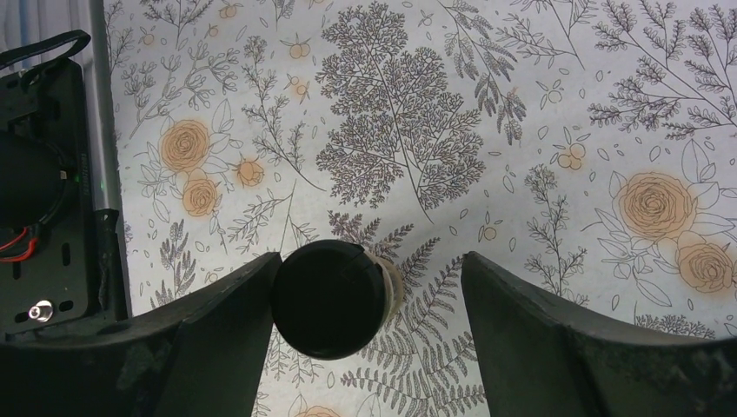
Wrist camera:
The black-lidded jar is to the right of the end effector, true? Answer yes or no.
no
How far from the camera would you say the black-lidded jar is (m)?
In this image, the depth of the black-lidded jar is roughly 0.126 m.
